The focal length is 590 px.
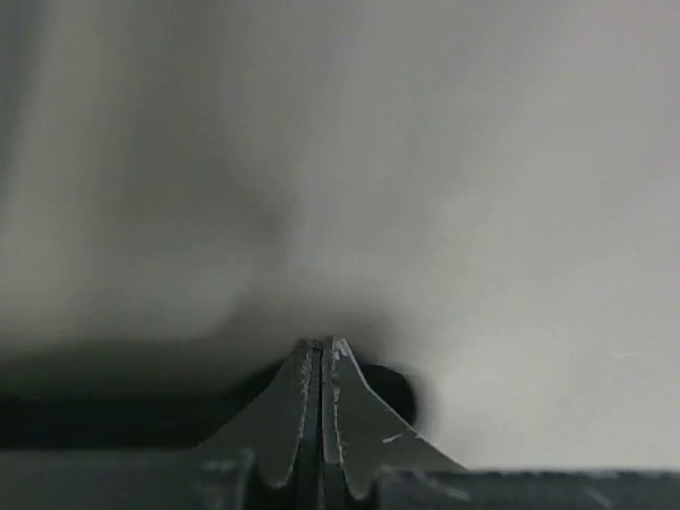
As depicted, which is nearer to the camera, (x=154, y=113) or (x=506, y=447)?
(x=154, y=113)

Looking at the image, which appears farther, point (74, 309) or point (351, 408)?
point (74, 309)

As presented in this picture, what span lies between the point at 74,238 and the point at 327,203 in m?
0.071

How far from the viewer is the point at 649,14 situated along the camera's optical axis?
154mm

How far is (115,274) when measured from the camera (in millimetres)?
168

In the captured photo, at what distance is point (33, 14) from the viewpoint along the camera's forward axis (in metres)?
0.136

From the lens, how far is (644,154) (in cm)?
17.1

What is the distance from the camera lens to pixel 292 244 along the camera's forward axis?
170 mm

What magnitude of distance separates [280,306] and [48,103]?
84 millimetres

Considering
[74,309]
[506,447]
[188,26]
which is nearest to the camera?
[188,26]

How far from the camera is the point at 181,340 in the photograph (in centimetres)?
18.1

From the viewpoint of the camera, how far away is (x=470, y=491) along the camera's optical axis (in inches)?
1.28

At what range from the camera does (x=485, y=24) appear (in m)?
0.150

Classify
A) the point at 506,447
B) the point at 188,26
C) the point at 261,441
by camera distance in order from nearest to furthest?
1. the point at 261,441
2. the point at 188,26
3. the point at 506,447

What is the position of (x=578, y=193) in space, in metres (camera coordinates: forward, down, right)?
(0.174, -0.018, 0.069)

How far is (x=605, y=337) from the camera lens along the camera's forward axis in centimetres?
20.0

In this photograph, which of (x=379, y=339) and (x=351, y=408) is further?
(x=379, y=339)

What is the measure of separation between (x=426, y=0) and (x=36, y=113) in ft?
0.330

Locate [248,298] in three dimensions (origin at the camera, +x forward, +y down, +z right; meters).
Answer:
(0.177, 0.013, -0.028)

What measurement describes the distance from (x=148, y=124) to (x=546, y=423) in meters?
0.170

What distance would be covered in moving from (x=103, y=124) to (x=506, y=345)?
0.141 m

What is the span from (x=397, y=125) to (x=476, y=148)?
0.076ft

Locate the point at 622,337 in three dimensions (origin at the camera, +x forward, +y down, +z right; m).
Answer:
(0.201, 0.028, 0.096)
